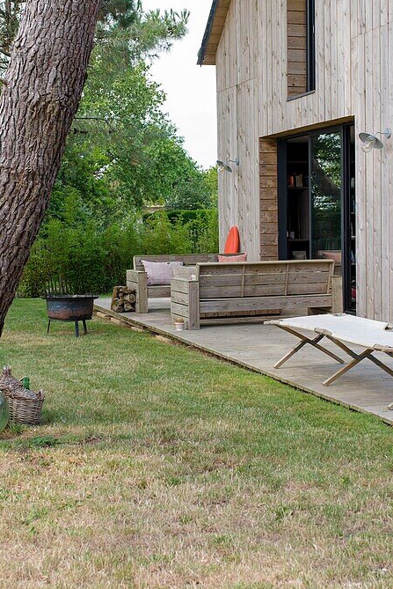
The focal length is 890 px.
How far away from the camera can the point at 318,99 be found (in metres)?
10.5

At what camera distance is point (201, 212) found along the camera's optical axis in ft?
70.9

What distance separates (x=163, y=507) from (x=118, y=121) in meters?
14.5

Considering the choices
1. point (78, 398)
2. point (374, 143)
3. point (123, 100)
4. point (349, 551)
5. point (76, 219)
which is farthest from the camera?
point (123, 100)

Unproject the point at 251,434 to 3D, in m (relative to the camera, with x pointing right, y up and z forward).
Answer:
(0.32, -0.81, 5.16)

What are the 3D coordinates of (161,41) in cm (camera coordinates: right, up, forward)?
(-70, 504, 1750)

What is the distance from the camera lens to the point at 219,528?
3619 mm

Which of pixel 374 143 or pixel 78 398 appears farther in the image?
pixel 374 143

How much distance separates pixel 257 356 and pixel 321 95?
4.02m

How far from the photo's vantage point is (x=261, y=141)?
489 inches

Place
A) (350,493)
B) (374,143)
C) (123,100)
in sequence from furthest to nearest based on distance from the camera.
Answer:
(123,100)
(374,143)
(350,493)

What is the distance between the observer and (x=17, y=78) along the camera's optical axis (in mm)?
4657

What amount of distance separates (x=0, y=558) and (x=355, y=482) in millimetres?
1718

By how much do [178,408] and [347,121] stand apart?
5396mm

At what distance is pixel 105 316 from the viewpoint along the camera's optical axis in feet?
39.6

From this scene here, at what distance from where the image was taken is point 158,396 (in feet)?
20.6

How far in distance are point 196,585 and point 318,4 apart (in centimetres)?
887

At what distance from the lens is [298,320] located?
696 centimetres

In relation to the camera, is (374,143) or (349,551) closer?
(349,551)

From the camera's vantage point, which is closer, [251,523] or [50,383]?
[251,523]

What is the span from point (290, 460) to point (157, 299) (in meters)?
9.46

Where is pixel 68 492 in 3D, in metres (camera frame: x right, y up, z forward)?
(-0.58, -0.90, 4.07)

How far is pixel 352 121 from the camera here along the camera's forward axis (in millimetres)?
10107
